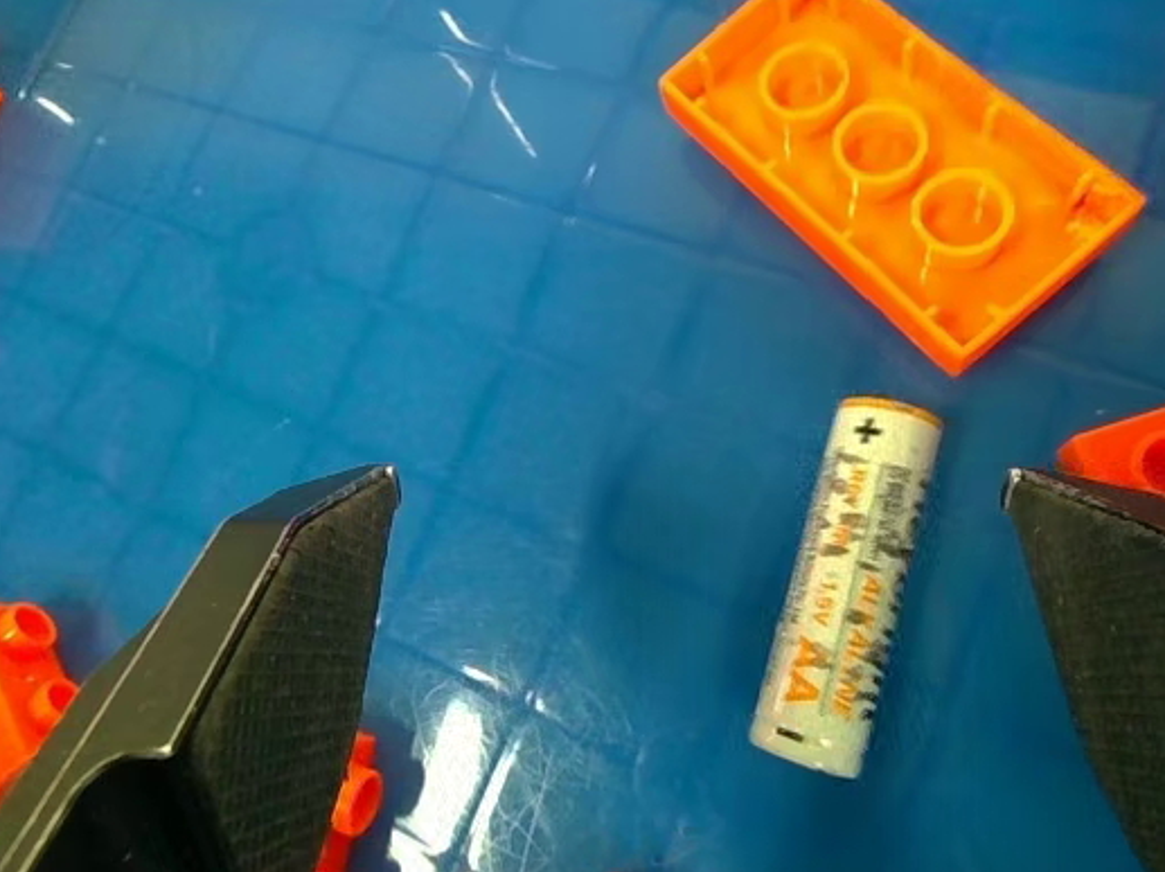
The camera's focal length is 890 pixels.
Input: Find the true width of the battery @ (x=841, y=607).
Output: 1.3 cm.
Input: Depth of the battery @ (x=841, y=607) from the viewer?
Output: 11.1 cm.
